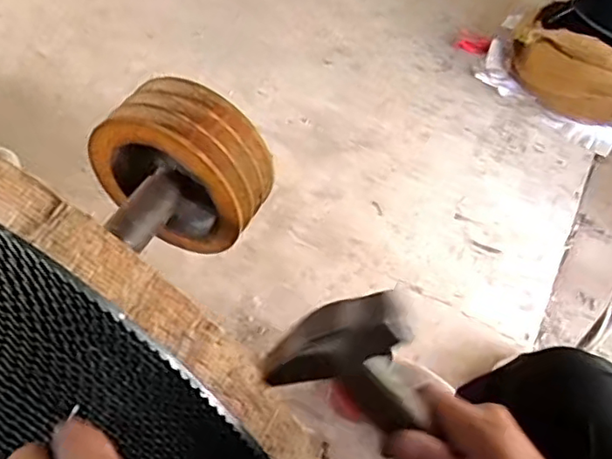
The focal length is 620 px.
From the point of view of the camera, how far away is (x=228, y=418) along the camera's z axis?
1.177 ft

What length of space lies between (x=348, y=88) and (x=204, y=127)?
88.0cm

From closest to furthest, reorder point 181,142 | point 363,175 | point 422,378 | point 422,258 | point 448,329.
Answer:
point 181,142 < point 422,378 < point 448,329 < point 422,258 < point 363,175

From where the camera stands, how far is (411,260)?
1.160 metres

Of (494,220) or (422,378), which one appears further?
(494,220)

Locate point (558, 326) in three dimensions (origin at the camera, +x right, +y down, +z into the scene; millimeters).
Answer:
(450, 174, 1082)

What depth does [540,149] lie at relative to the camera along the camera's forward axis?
1370 mm

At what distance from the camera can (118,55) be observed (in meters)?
1.519

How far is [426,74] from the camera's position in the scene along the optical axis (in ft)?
5.019

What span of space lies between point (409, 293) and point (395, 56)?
71.5cm

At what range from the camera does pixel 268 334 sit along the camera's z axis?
105.1cm

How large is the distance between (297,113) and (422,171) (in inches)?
12.64

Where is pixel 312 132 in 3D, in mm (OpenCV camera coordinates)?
(14, -218, 1380)

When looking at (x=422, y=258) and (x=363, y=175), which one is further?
(x=363, y=175)

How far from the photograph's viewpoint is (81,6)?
5.530ft

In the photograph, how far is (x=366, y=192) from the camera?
1259 millimetres

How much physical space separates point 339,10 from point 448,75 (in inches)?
15.36

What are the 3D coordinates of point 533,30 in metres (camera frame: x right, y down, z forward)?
(0.547, -0.479, 1.457)

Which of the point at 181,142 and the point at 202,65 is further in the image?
the point at 202,65

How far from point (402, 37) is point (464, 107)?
296 mm

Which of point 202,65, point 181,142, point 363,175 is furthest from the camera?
point 202,65

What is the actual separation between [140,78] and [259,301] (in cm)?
65.5

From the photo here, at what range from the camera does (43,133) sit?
1.382 m
